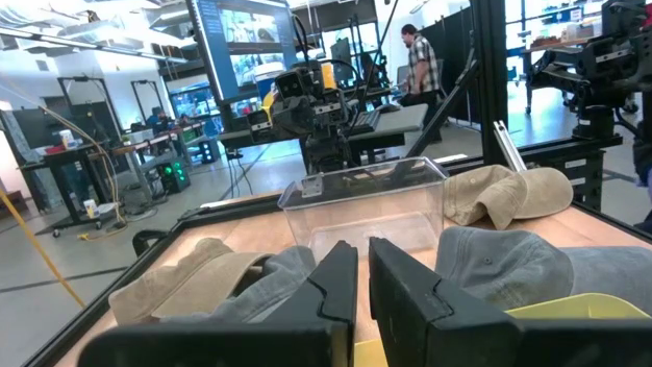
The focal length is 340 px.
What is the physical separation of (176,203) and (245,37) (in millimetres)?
3141

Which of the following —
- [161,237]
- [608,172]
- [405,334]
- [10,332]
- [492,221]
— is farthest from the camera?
[608,172]

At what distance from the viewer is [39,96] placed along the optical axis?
4013 mm

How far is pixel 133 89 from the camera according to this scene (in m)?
4.69

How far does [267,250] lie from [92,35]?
5318 mm

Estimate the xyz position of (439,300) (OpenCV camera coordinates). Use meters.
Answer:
(0.022, 0.023, 0.064)

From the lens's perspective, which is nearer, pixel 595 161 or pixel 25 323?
pixel 595 161

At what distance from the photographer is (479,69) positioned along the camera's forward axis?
0.71 meters

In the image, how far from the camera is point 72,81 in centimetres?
425.1

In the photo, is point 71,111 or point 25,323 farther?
point 71,111

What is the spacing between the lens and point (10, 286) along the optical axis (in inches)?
111.62

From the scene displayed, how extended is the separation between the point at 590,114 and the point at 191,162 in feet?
16.50

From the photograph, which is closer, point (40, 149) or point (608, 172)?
point (608, 172)

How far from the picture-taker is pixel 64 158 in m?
3.69

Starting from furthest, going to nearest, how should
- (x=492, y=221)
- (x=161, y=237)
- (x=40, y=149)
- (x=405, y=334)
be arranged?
(x=40, y=149), (x=161, y=237), (x=492, y=221), (x=405, y=334)

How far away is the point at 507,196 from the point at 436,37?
13.139 feet

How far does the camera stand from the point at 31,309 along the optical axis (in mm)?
2364

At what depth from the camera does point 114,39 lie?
4584 millimetres

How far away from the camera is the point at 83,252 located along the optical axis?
327.0cm

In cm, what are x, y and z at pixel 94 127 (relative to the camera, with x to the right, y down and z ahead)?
(-286.5, -68.7, 415.3)

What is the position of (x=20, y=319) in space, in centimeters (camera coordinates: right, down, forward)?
(-207.1, 92.2, 226.1)

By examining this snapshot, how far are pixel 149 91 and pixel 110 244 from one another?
2.59 meters

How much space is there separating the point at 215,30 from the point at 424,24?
359.7 centimetres
